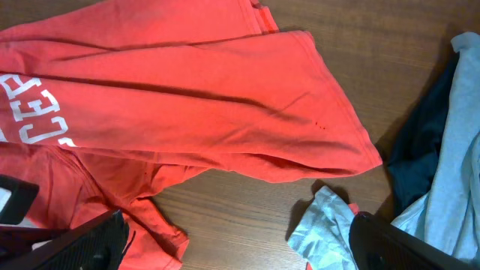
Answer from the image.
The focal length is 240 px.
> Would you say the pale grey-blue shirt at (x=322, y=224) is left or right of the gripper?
right
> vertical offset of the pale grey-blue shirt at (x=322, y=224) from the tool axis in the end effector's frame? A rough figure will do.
172 mm down
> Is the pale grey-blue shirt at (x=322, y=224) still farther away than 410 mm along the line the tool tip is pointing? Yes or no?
no
